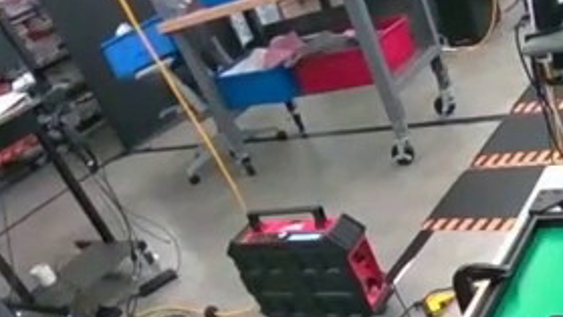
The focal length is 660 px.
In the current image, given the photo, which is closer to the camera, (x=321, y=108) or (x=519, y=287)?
(x=519, y=287)

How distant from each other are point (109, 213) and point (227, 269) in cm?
116.3

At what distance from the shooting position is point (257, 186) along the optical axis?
3.99 m

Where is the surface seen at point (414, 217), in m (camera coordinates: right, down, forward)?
(0.596, 0.259, 2.874)

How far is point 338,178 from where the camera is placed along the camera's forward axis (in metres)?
3.63

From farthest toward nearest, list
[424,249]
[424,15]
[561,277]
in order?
1. [424,15]
2. [424,249]
3. [561,277]

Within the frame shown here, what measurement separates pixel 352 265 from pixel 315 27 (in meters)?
2.11

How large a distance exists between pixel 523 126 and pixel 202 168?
2.29 metres

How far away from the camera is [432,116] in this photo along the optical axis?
382.2cm

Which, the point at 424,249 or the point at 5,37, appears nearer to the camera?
the point at 424,249

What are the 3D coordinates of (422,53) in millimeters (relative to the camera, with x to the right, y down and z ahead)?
(787, -583, 3628)

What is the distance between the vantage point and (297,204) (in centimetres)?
354.8

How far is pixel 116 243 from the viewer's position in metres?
3.76

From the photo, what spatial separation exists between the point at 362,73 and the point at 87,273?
1.75 meters

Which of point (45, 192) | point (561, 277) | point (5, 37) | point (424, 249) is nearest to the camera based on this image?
point (561, 277)

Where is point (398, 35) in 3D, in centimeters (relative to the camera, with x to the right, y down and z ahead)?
(62.5, -64.9, 348.7)

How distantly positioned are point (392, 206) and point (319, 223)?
34.56 inches

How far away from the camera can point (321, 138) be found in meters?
4.30

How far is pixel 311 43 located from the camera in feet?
12.24

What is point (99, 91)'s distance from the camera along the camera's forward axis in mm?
5515

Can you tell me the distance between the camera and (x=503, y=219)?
255.3cm

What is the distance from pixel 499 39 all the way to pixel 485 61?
15.53 inches

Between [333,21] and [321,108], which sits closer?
[333,21]
